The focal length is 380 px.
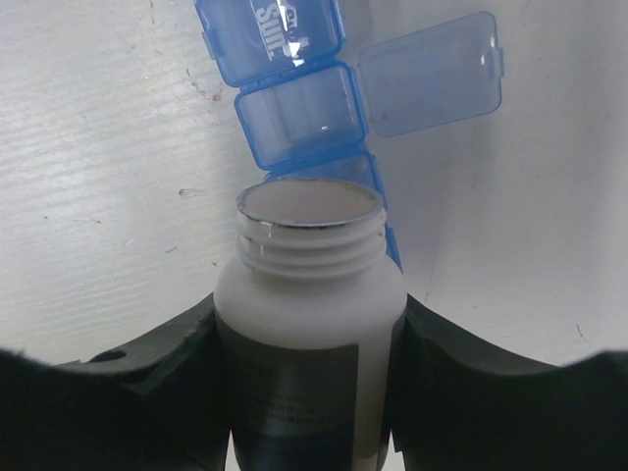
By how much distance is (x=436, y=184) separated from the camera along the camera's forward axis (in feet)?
0.495

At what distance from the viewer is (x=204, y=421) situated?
0.298 ft

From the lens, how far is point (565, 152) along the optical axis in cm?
14.2

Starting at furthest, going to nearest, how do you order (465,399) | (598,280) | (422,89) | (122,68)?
1. (598,280)
2. (122,68)
3. (422,89)
4. (465,399)

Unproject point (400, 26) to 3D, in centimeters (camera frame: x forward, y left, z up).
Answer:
(12.5, -2.8, 7.0)

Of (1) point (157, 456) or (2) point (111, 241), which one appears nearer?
(1) point (157, 456)

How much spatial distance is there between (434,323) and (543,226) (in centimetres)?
9.8

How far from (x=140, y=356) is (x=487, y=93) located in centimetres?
11.1

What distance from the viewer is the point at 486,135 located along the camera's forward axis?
141 mm

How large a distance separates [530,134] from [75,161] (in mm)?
178

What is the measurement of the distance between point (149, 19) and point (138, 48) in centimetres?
1.1

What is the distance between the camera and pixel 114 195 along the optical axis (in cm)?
16.2

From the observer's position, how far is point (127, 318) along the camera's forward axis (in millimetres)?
195

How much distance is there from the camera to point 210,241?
17.0 cm

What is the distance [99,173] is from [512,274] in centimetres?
18.2

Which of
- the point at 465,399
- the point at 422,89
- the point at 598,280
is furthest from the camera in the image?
the point at 598,280

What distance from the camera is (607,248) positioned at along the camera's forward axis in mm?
160

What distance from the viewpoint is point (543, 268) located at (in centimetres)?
16.6

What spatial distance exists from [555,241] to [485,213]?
0.113ft

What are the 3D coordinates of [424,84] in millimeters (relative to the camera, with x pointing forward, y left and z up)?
(111, -32, 45)

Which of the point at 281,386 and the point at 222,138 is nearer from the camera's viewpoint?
the point at 281,386

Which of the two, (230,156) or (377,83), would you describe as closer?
(377,83)

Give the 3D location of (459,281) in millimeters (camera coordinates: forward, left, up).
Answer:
(172, -65, -19)
